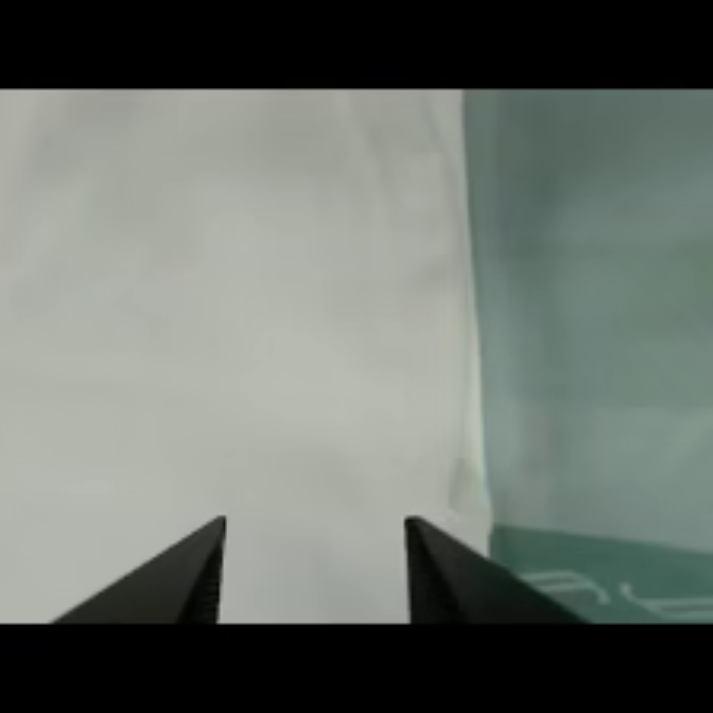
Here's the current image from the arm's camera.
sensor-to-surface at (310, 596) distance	10.8 inches
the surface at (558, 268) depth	6.6 inches
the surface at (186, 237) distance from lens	8.4 inches
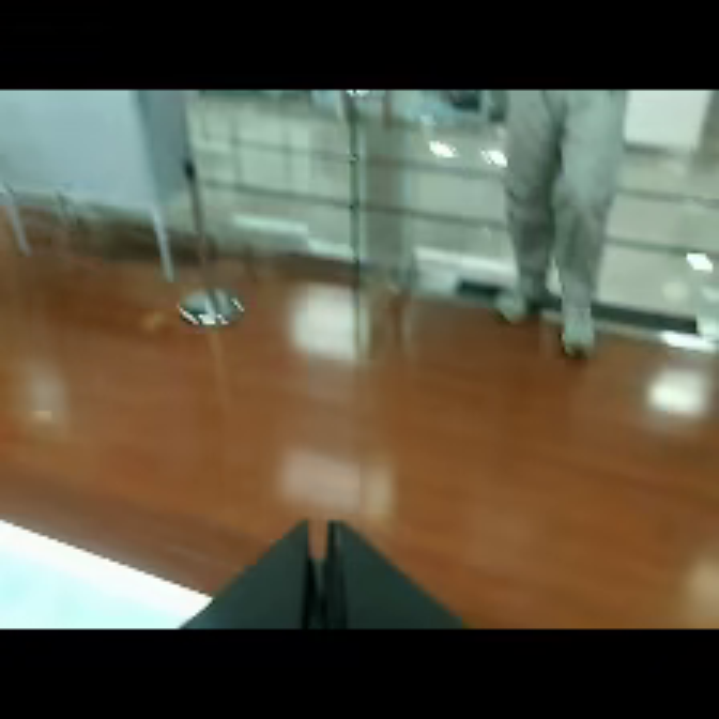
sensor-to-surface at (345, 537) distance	7.0 inches
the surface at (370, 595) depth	5.7 inches
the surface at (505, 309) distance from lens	82.3 inches
